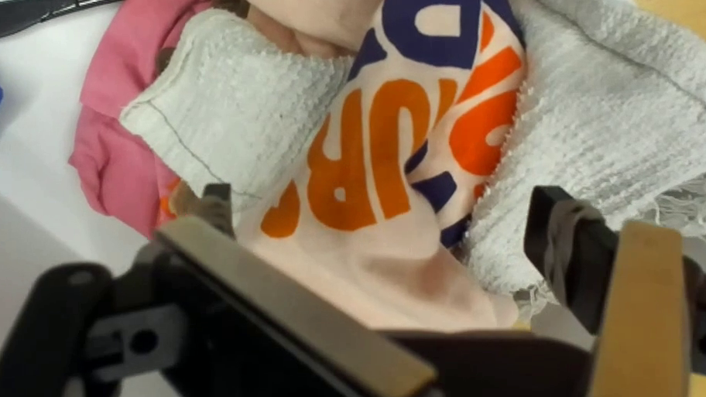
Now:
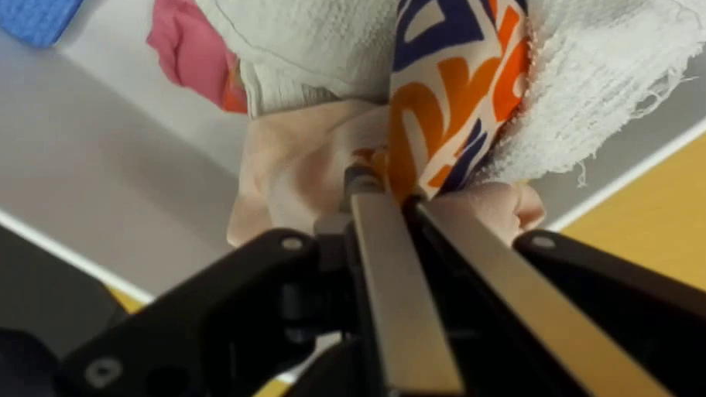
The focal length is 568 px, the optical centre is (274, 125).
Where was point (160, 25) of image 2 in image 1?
[83, 143]
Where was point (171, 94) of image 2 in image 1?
[92, 222]
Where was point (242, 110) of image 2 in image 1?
hidden
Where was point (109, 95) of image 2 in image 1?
[21, 222]
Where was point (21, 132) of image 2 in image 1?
out of view
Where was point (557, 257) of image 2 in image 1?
on the gripper
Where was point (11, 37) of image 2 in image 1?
out of view
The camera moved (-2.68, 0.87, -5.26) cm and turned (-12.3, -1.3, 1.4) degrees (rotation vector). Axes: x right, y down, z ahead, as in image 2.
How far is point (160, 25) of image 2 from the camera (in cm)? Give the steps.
In image 1: (83, 143)
Lens distortion: small
Without the rotation = (83, 143) rotated by (12.3, 1.3, -1.4) degrees = (93, 25)
Shift in x = 93 - 160 = -67 px
Pixels from centre = 93 - 274 = -181 px
Depth = (focal length * move right - pixels from centre * move ahead) / shift = (568 * (-2.68) - (-181) * (-5.26)) / (-67) = (-1522.24 - 952.06) / (-67) = -2474.3 / (-67) = 36.9 cm
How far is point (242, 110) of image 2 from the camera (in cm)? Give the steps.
In image 1: hidden, so can't triangulate
Depth by eye: about 39.9 cm
